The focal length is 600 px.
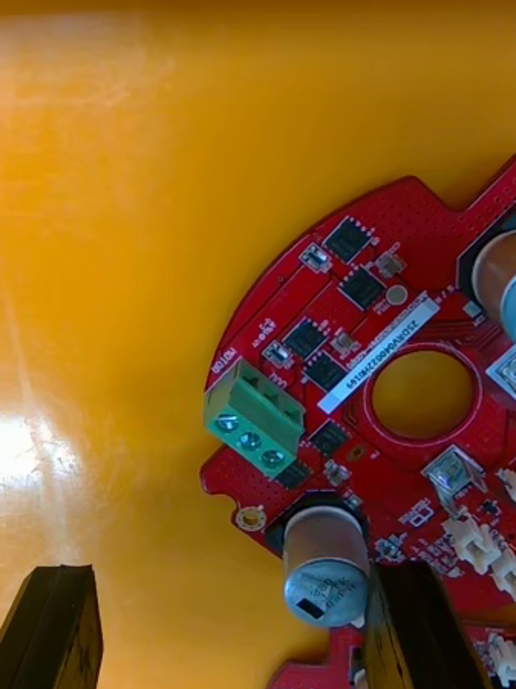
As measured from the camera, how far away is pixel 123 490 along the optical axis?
0.419ft

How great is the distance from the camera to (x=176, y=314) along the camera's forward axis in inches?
4.26

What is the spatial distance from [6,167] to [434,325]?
0.077 m

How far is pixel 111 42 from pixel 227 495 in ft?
0.280

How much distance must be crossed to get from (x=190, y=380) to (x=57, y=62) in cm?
6.0

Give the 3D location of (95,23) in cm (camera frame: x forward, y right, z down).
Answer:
(8.4, -2.4, -4.7)

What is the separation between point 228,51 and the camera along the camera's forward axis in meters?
0.087

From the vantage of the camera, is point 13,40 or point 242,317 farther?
point 242,317

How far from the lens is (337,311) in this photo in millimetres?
106

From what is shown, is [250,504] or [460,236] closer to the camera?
[460,236]

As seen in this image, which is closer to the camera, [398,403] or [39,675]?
[39,675]

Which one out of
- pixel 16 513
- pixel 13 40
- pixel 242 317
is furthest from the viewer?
pixel 16 513

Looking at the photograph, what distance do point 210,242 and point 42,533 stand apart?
7.6cm

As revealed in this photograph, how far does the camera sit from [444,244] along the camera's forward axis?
4.00 inches

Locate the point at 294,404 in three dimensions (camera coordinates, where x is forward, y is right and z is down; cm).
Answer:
(11.2, 0.7, 1.1)

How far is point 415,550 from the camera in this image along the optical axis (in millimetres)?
126

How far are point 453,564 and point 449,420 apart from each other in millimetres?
32

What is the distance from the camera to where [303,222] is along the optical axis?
102 mm

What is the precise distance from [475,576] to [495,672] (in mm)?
40

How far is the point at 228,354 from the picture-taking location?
0.110 m

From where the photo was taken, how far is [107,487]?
127 millimetres

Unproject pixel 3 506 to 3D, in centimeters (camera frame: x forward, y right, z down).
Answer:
(12.8, -5.4, 3.4)

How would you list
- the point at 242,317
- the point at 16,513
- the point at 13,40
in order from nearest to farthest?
the point at 13,40 < the point at 242,317 < the point at 16,513
